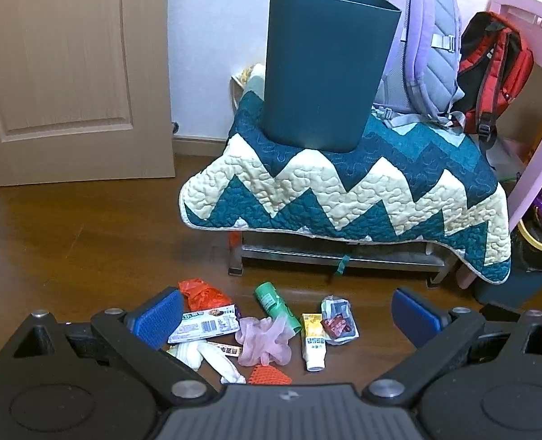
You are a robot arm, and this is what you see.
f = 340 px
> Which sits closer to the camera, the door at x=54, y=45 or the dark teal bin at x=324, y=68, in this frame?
The dark teal bin.
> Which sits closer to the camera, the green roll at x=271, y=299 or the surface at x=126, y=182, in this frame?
The green roll at x=271, y=299.
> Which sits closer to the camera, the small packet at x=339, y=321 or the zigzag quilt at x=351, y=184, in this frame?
The zigzag quilt.
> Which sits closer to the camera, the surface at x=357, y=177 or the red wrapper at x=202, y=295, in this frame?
The surface at x=357, y=177.
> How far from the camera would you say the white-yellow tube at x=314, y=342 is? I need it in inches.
28.0 inches.
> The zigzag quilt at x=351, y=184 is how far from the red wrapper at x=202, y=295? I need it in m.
0.428 meters.
